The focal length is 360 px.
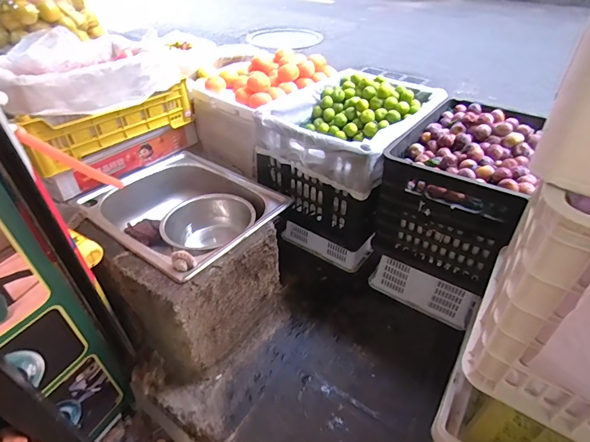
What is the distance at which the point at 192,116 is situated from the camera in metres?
1.19

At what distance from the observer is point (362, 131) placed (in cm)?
109.6

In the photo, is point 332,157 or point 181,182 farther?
point 181,182

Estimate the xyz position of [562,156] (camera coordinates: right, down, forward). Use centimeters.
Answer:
(24.5, -5.9, 32.3)

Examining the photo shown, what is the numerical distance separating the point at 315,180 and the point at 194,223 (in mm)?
349

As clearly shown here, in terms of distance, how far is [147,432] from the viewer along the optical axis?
2.942ft

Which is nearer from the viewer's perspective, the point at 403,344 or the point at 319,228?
the point at 403,344

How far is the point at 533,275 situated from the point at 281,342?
675 mm

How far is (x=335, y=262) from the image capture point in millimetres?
1148

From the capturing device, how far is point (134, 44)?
3.630 ft

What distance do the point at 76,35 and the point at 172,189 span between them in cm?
52.5

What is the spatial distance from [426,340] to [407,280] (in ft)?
0.55

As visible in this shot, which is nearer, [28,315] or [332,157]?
[28,315]

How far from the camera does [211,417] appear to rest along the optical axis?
777 mm

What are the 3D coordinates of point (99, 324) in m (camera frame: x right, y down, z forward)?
(-0.411, 0.218, 0.754)

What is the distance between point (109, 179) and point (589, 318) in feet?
2.90

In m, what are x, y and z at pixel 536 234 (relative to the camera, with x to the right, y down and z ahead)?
(0.259, 0.014, 0.379)

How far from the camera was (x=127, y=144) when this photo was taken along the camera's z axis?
1039 mm

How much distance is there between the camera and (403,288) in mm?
1024

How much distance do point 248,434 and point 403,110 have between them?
0.96 metres

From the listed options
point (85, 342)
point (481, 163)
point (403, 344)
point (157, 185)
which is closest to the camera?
point (85, 342)

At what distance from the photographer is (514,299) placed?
1.287 feet

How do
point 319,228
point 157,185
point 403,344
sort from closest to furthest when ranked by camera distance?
point 403,344, point 319,228, point 157,185
